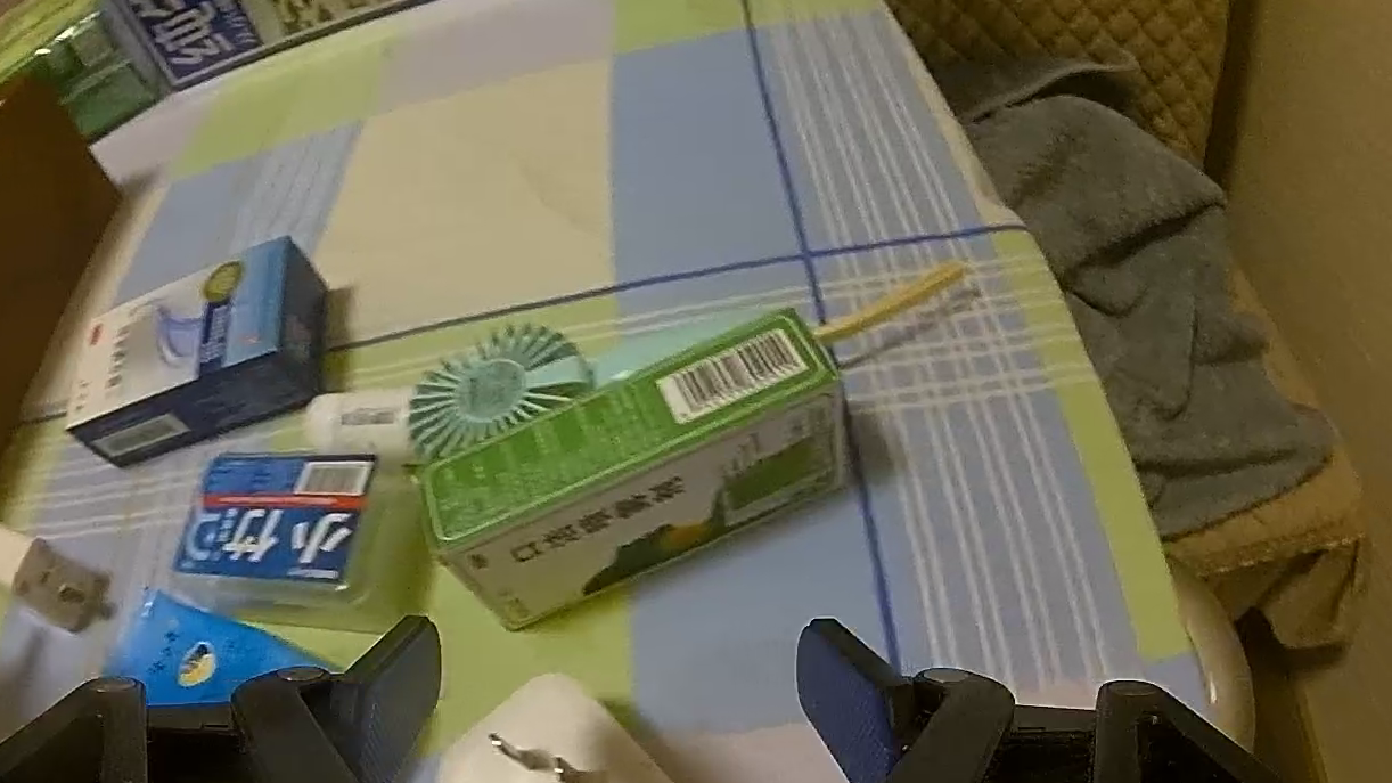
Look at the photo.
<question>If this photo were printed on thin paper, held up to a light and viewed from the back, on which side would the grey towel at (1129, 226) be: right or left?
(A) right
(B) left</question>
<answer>(B) left</answer>
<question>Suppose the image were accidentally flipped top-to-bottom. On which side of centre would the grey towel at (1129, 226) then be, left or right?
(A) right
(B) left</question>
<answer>(A) right</answer>
